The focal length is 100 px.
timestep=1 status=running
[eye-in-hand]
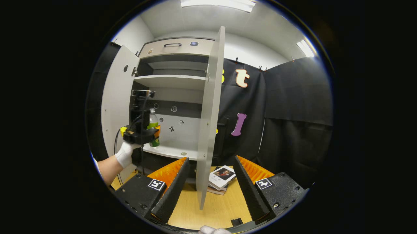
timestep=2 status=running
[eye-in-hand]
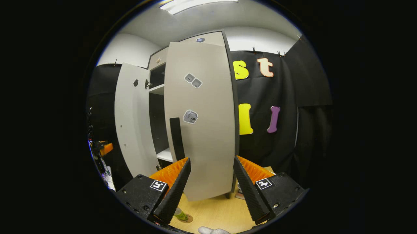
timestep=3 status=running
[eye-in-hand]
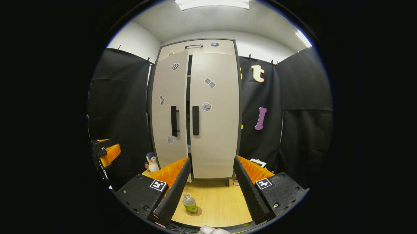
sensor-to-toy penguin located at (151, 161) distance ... 26.5 inches.
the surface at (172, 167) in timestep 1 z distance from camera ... 4.5 inches.
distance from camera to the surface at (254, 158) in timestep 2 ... 35.9 inches.
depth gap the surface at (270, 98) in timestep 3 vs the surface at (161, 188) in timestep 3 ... 35.1 inches.
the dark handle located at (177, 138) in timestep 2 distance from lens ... 12.0 inches.
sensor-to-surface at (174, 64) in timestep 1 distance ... 20.8 inches.
